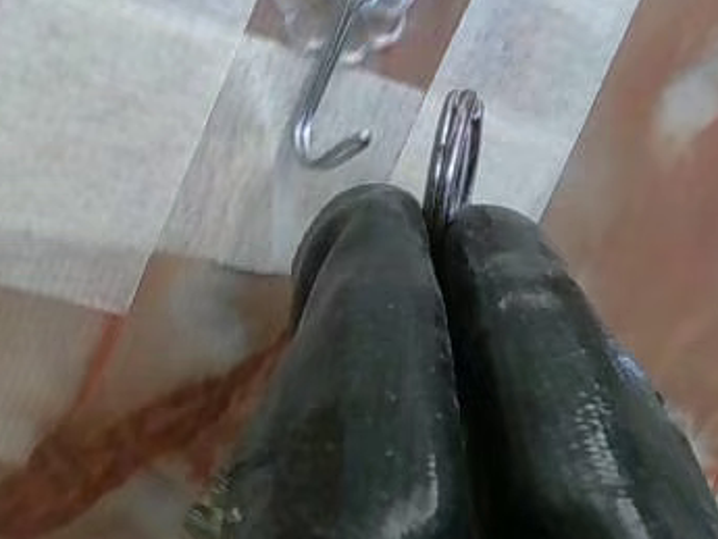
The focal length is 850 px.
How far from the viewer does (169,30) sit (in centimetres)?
10.6

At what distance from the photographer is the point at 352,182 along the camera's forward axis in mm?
132

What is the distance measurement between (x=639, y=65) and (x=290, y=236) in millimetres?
78

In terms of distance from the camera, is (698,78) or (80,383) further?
(698,78)

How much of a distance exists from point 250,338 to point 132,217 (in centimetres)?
3.2

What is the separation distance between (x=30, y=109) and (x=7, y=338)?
0.109 ft

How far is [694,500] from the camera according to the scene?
6.1 centimetres

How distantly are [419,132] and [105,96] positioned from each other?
0.052 m

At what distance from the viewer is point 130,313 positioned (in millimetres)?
124

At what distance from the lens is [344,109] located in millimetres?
125

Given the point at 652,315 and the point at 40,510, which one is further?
the point at 652,315

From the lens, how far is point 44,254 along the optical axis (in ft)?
0.368

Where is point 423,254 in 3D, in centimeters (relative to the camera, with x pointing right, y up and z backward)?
(0.7, 0.2, -9.4)

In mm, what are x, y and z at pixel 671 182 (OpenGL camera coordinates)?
(68, 19, -184)

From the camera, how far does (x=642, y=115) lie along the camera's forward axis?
167 mm

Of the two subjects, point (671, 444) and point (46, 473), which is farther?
point (46, 473)

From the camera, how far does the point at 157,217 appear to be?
118 mm
